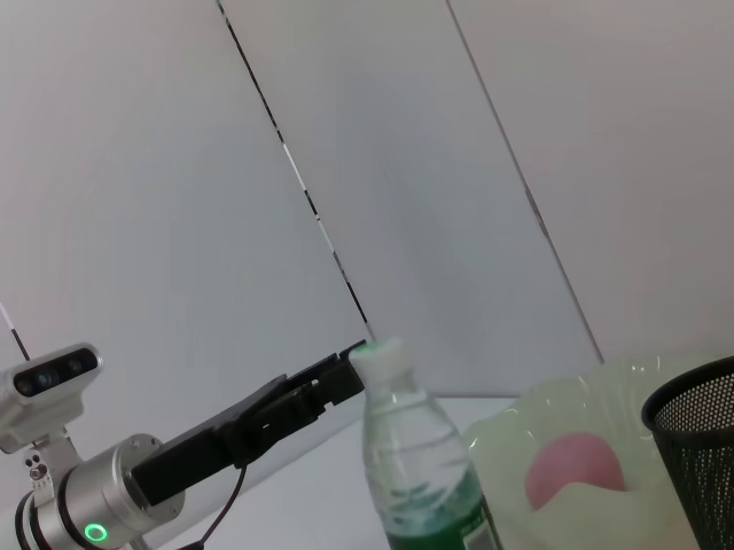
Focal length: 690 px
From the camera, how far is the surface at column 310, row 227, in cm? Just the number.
96.4
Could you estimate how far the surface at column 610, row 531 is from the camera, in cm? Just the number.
41.3
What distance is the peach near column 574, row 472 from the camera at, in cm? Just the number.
47.8
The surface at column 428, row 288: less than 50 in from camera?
yep
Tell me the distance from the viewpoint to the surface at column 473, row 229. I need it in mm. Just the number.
723
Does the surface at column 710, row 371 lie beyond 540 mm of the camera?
nope
